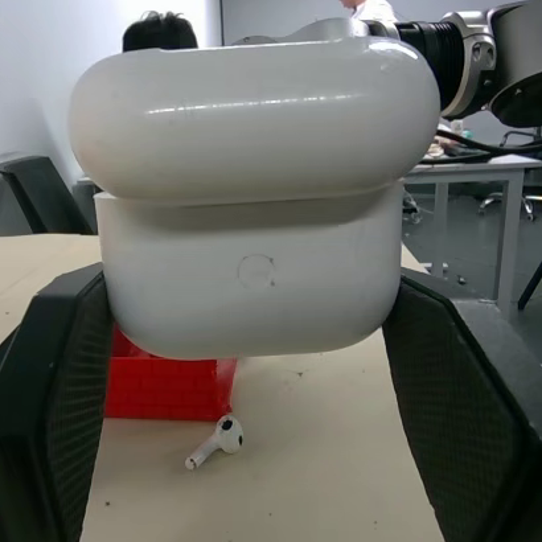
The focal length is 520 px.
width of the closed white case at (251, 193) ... 5.0 cm
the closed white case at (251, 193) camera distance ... 7.4 cm
